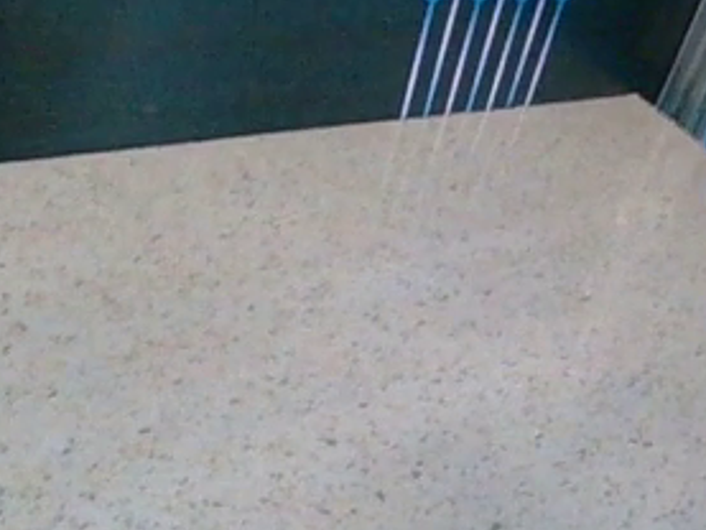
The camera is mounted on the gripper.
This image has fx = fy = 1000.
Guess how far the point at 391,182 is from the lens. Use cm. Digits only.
57.8
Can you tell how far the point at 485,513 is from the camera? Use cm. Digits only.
38.7
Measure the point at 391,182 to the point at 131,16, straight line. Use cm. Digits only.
16.2
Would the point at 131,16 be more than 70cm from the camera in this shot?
No.
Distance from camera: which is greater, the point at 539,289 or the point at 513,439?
point at 539,289
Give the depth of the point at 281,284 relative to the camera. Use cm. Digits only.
47.9
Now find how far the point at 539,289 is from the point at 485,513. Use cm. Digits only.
16.9
